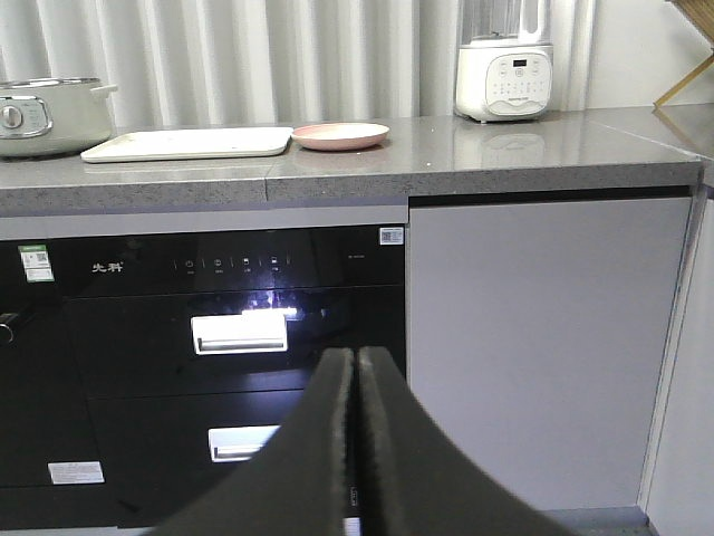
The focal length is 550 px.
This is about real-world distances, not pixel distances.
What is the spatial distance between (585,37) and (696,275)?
0.75 m

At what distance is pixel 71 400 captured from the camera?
3.361ft

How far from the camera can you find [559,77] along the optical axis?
143.1 centimetres

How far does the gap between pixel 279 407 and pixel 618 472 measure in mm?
683

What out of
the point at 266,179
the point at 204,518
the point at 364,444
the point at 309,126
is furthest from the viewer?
the point at 309,126

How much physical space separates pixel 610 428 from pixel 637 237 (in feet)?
1.27

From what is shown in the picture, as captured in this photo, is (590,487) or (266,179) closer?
(266,179)

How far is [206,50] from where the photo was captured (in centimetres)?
143.5

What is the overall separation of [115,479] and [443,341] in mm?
709

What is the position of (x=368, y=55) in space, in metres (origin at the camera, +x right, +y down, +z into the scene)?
(0.030, -0.508, 1.439)

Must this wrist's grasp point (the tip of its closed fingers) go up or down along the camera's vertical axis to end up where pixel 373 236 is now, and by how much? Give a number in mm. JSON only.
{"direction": "up", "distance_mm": 56}

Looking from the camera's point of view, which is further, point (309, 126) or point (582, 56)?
point (582, 56)

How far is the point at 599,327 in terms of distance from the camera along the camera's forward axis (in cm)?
98.3

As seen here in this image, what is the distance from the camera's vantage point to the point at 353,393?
9.8 centimetres

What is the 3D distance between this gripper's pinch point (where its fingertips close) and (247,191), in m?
0.79

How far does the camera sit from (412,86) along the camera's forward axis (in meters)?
1.46

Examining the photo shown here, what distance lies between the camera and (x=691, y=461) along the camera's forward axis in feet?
3.13

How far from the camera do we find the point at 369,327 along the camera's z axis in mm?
1000

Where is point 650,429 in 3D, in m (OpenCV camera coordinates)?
(0.559, 0.338, 1.069)

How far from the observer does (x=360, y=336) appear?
100.4cm

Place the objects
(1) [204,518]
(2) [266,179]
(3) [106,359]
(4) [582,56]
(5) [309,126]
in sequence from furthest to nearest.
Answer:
(4) [582,56] → (5) [309,126] → (3) [106,359] → (2) [266,179] → (1) [204,518]

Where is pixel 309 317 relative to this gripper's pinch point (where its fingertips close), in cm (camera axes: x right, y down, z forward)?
(-8.4, 8.7, 86.4)

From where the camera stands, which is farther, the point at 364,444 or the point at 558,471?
the point at 558,471

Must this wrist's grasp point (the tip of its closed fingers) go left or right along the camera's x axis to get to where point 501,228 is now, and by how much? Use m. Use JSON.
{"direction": "right", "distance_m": 0.238}

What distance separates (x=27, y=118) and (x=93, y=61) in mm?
515

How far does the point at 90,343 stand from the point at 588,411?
0.92m

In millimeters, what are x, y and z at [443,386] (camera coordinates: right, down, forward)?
(162, 254, 1047)
